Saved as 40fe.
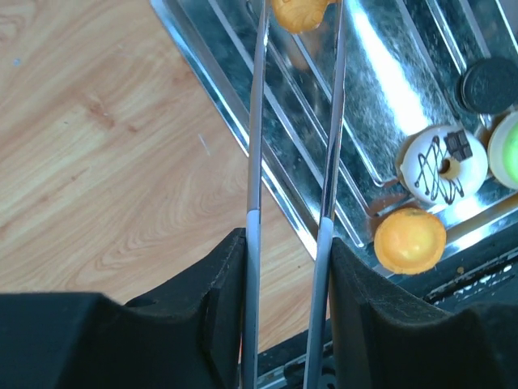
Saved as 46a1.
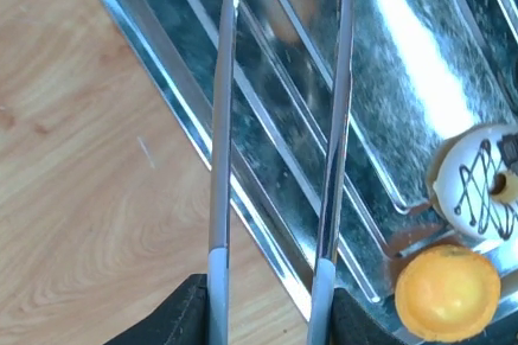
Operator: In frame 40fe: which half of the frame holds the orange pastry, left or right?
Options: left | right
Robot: right
